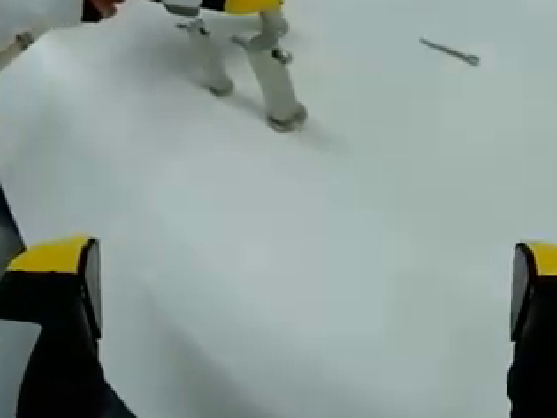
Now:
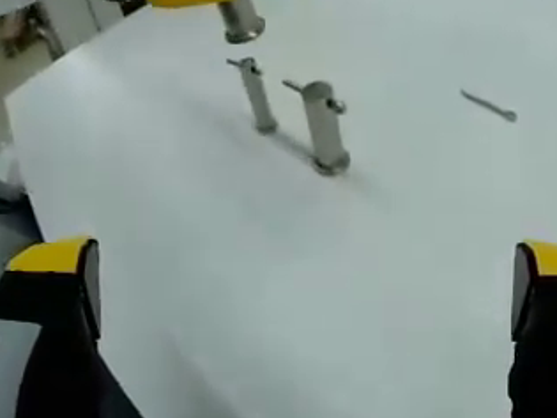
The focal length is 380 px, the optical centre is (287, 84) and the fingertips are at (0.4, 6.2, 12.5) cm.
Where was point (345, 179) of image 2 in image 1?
[303, 134]
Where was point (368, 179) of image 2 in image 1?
[327, 134]
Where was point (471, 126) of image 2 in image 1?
[434, 75]
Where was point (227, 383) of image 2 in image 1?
[223, 355]
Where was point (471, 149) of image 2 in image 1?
[434, 97]
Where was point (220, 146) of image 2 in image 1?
[178, 112]
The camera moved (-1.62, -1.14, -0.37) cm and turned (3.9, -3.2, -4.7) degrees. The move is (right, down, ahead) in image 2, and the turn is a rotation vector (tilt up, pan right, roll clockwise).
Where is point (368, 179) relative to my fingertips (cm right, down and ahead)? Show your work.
Same point in image 1: (327, 134)
Lens distortion: too large to triangulate
Depth by eye ≈ 24.0 cm
Right of the camera ≈ 5.3 cm
Down from the camera ≈ 6.2 cm
From the fingertips = (right, down, depth) − fingertips = (5.3, 6.2, 24.0) − (0.4, 6.2, 12.5) = (4.9, 0.0, 11.5) cm
Would the fingertips close on that exact spot? no
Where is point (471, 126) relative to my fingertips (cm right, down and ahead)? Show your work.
Same point in image 1: (434, 75)
Lens distortion: too large to triangulate
Depth by eye ≈ 25.6 cm
Right of the camera ≈ 13.6 cm
Down from the camera ≈ 3.1 cm
From the fingertips = (right, down, depth) − fingertips = (13.6, 3.1, 25.6) − (0.4, 6.2, 12.5) = (13.2, -3.1, 13.1) cm
Would the fingertips close on that exact spot? no
